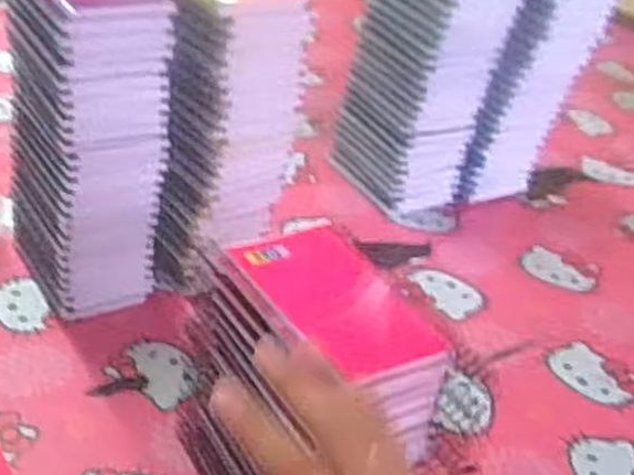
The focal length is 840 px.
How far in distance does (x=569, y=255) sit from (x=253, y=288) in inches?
23.72

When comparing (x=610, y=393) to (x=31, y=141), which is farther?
(x=610, y=393)

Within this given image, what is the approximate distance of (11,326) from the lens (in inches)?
28.22

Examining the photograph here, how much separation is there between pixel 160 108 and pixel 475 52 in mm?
388

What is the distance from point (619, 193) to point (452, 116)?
1.056ft

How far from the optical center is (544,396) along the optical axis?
78.5 cm

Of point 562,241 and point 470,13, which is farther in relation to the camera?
point 562,241

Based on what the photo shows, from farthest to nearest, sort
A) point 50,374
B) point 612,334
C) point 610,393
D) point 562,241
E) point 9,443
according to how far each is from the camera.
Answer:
point 562,241
point 612,334
point 610,393
point 50,374
point 9,443

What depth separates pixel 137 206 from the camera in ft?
2.343

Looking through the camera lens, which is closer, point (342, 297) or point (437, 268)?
point (342, 297)

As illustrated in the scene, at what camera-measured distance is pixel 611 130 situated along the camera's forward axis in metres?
1.322

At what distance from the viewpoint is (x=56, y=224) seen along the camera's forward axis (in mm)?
696

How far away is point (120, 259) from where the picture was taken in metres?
0.736

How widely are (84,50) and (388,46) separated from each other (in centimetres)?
42.6

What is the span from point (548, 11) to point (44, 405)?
622mm

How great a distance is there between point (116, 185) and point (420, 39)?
0.380 m

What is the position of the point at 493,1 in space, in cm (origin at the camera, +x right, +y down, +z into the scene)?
(16.8, -23.1, 88.3)

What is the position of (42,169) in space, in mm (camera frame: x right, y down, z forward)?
(-234, -59, 692)

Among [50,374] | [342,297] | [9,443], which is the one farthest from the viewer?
[50,374]

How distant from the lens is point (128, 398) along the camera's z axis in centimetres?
67.3

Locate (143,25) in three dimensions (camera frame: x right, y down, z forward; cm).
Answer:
(-13.0, -15.6, 62.0)

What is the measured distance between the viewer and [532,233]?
102.8 cm

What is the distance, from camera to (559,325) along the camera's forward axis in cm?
87.5
